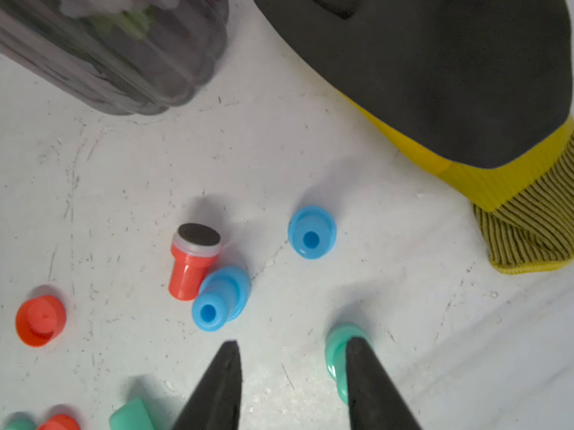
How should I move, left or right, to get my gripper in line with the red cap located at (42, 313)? That's left.
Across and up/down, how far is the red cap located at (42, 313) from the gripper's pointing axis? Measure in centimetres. To line the gripper up with the red cap located at (42, 313) in its own frame, it should move 15.3 centimetres to the left and 7.2 centimetres down.
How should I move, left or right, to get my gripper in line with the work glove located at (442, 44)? That's right.
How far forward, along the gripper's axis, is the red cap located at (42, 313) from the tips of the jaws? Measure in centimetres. Approximately 7.7 centimetres.
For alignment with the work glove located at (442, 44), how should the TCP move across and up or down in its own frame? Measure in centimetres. Move 7.7 centimetres to the right and 6.9 centimetres up.
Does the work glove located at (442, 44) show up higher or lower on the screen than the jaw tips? In the image, the work glove located at (442, 44) appears higher than the jaw tips.
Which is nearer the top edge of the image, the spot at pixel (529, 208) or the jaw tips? The spot at pixel (529, 208) is closer to the top edge than the jaw tips.
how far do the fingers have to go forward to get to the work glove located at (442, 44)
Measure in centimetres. Estimated 11.5 centimetres.
